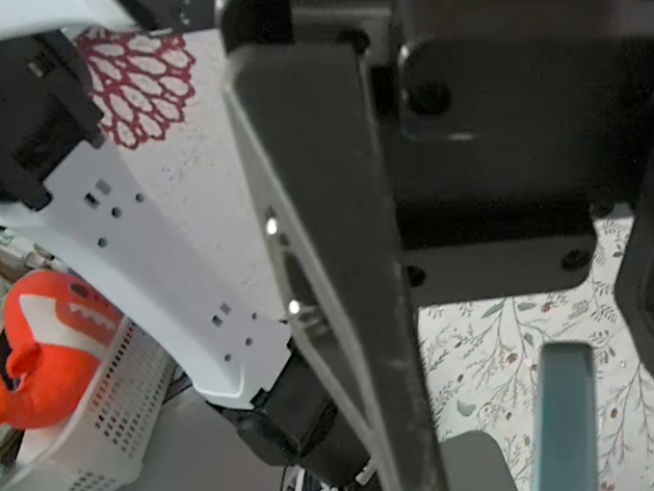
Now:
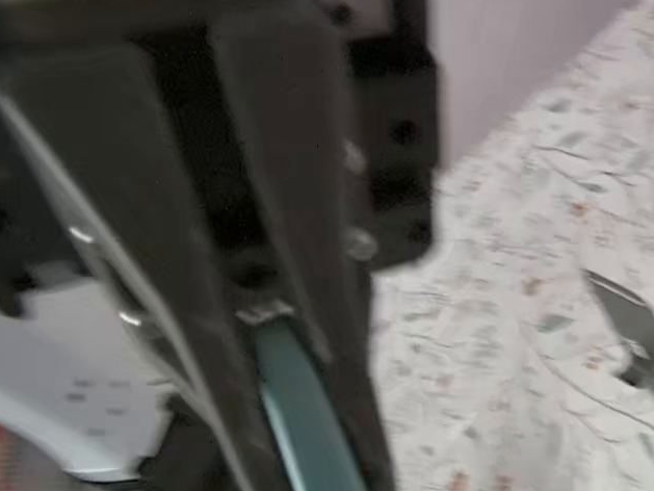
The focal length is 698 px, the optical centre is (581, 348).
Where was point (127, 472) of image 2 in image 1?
[245, 401]
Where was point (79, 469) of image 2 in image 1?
[206, 390]
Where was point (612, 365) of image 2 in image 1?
out of view
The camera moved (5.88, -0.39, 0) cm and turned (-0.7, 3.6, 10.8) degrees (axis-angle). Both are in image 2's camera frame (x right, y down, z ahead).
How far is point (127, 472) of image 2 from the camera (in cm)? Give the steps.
Same point in image 1: (245, 401)
Lens distortion: small, but non-square pixels can throw off triangulation
Estimated depth ~ 49.9 cm
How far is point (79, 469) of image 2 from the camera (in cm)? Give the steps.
Same point in image 1: (206, 390)
Lens distortion: small, but non-square pixels can throw off triangulation
Estimated depth ~ 48.8 cm
